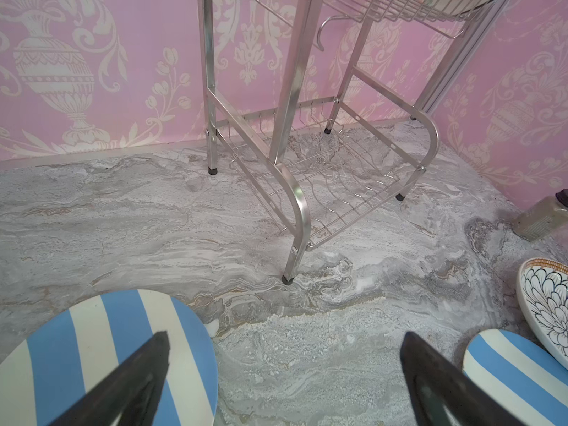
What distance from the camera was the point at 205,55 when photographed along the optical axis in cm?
28.9

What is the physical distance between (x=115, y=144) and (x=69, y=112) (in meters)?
0.08

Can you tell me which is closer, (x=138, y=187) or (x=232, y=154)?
(x=232, y=154)

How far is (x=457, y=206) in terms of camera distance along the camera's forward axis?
530 millimetres

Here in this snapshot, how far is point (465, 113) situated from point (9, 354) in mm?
994

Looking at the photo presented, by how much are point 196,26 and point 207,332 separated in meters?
0.41

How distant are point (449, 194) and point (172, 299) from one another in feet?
1.95

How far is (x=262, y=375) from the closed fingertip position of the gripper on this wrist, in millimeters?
215

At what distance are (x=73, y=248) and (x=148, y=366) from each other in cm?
32.1

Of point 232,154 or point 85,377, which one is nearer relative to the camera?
point 85,377

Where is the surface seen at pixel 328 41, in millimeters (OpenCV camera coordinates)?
(88, -319, 471)

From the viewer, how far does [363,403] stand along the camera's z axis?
0.28m

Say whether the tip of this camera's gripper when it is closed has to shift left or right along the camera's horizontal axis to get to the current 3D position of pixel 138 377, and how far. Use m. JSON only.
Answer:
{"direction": "left", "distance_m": 0.044}

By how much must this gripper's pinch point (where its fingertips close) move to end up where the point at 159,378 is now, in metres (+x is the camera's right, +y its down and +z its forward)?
(-0.045, 0.007, -0.007)

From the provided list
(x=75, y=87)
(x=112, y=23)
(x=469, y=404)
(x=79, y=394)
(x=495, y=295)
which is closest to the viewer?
(x=469, y=404)

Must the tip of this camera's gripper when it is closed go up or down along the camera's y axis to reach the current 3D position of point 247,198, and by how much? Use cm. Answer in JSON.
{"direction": "up", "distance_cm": 7.2}

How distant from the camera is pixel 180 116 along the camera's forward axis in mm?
453

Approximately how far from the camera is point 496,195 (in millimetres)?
587

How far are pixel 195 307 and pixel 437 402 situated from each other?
0.905 ft

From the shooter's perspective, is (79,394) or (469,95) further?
(469,95)

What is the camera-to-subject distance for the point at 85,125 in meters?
0.40

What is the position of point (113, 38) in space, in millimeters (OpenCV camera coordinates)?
(-239, -229, 331)

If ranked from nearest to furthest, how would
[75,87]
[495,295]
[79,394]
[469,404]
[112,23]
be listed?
1. [469,404]
2. [79,394]
3. [112,23]
4. [75,87]
5. [495,295]

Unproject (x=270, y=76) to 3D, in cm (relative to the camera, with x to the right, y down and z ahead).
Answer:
(-2.6, -25.4, 47.2)

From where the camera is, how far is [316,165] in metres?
0.51

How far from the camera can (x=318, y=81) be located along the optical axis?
1.737ft

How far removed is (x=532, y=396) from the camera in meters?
0.32
